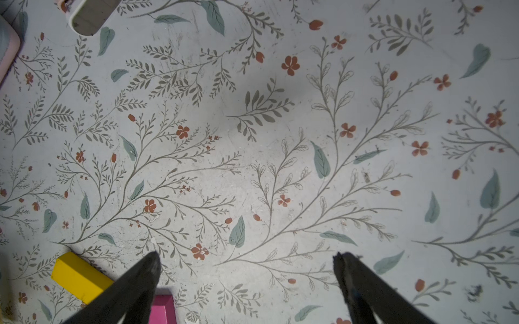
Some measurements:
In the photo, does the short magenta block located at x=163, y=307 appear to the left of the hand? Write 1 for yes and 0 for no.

1

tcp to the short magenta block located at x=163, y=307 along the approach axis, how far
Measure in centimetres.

About 4.7 cm

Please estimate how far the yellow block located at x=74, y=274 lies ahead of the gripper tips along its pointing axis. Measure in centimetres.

About 7.0 cm

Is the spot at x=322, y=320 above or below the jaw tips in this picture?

Below

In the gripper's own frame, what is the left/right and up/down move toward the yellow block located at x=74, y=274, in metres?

0.210 m left, 0.122 m down

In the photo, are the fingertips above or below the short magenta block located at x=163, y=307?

Above

